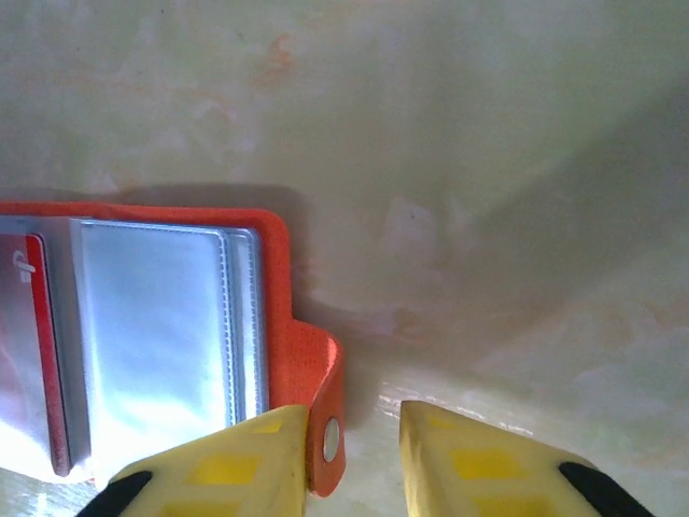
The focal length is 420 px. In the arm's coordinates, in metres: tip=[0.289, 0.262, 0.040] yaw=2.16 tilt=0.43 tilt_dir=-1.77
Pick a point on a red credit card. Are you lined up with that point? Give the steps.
Red credit card: at (27, 338)
Where the gripper would land: (383, 376)
Offset right in the picture: about -0.118 m
Offset up in the picture: about 0.007 m
Picture right, in the arm's axes = (cos(yaw), sin(yaw)) = (cos(2.16), sin(2.16)) = (-0.556, 0.831)
Picture up, in the arm's axes = (-sin(yaw), cos(yaw)) = (-0.831, -0.556)
Move = offset right * picture right + offset up * picture up = -0.118 * (-0.556, 0.831) + 0.007 * (-0.831, -0.556) = (0.060, -0.102) m
Target = tip + move = (0.289, 0.262) + (0.060, -0.102) = (0.349, 0.160) m
Length of the move = sqrt(0.060^2 + (-0.102)^2) = 0.118 m
Lined up (within 0.02 m)? 0.118 >= 0.02, so no
